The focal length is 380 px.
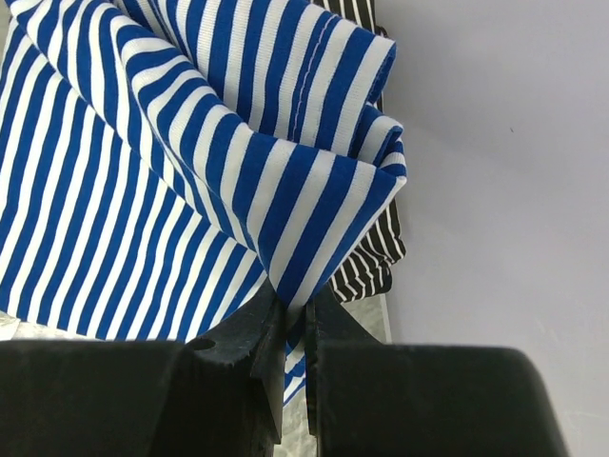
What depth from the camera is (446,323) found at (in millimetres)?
297

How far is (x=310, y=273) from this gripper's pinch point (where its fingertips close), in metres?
0.040

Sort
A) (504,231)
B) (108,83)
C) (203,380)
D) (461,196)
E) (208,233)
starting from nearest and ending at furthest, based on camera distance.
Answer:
(203,380) → (108,83) → (208,233) → (504,231) → (461,196)

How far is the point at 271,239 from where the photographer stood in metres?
0.109

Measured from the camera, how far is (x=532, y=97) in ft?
0.594

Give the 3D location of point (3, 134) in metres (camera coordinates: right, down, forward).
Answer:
(-0.140, -0.042, 0.168)

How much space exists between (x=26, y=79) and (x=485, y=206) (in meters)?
0.246

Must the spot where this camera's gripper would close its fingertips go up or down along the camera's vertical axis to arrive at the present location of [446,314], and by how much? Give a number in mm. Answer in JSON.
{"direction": "down", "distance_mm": 51}

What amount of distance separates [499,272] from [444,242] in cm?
4.4

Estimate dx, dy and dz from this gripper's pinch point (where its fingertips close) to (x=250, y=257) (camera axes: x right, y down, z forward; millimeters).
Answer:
(-22, -5, 17)

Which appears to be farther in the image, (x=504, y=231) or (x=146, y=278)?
(x=504, y=231)

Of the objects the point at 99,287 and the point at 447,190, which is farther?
the point at 447,190

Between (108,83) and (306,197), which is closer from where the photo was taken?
(306,197)

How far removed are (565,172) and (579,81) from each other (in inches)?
1.64

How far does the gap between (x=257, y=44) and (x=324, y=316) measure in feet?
0.293

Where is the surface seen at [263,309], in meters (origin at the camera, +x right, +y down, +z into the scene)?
(-0.013, 0.021, 0.096)

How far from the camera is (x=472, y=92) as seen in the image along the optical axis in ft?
0.685

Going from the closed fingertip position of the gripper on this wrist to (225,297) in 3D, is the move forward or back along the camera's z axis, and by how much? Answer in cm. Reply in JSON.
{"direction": "forward", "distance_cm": 2.4}

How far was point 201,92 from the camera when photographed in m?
0.115

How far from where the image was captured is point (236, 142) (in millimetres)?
106

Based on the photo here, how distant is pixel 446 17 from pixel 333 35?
12.8 centimetres

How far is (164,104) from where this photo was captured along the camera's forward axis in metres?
0.115

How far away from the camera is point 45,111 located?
0.165 m

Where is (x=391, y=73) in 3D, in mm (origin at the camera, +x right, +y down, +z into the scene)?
(55, -106, 260)

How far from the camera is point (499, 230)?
22.4cm

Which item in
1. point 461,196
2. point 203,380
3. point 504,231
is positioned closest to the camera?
point 203,380

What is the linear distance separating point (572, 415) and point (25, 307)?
312 millimetres
